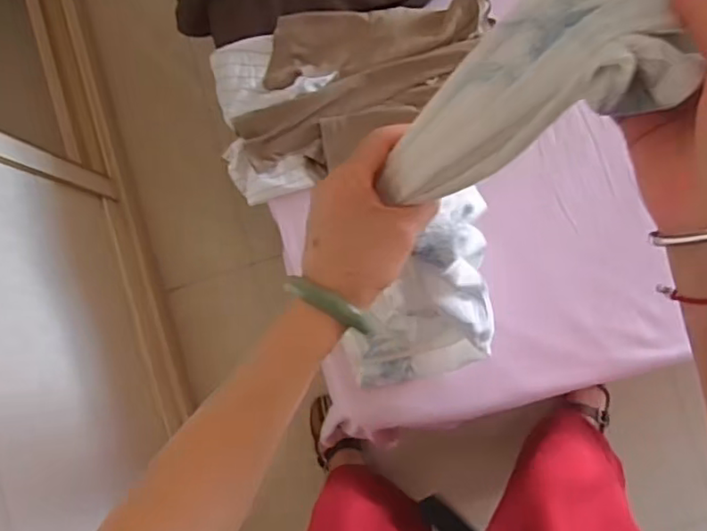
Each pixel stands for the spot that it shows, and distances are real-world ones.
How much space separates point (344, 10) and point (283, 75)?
0.13 metres

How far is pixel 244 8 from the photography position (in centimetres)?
91.7

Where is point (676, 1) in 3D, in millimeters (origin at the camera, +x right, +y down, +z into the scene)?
(141, -115, 261)

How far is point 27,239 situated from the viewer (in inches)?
36.63

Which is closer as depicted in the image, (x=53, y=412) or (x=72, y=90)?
(x=53, y=412)

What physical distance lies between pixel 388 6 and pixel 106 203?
0.71 metres

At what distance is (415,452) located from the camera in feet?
4.60

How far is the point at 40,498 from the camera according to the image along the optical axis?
78.4 cm

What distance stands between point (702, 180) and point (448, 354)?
0.58 metres

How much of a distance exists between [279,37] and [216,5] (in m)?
0.13

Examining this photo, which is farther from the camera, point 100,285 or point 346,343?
point 100,285

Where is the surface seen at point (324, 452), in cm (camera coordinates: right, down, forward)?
(-6.1, 39.5, 125.8)

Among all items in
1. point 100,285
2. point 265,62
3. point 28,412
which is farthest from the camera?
point 100,285

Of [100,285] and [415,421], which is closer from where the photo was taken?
[415,421]

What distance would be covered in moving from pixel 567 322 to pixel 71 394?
0.74 metres

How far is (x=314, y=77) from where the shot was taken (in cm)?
86.2

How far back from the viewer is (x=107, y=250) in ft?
3.88

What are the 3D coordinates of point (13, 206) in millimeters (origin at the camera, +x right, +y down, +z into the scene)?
(-516, -89, 918)

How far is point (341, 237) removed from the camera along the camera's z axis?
0.36 m

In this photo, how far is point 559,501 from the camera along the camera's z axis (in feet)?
2.08

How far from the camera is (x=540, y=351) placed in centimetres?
83.0

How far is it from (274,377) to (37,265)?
75.1 cm

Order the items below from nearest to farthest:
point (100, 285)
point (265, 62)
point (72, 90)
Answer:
point (265, 62), point (100, 285), point (72, 90)
